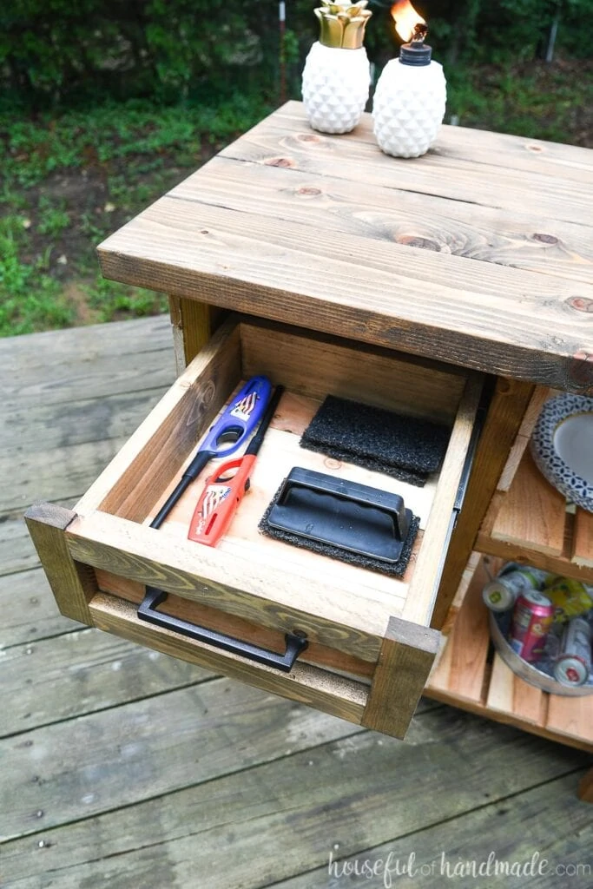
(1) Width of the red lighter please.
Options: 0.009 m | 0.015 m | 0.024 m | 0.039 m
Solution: 0.039 m
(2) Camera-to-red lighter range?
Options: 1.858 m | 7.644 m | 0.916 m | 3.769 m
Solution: 0.916 m
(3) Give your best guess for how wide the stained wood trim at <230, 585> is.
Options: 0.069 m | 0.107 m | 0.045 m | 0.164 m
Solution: 0.045 m
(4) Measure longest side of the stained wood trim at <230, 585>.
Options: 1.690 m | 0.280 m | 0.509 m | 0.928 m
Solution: 0.280 m
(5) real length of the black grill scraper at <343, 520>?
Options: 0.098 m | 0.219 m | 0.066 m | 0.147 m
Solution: 0.147 m
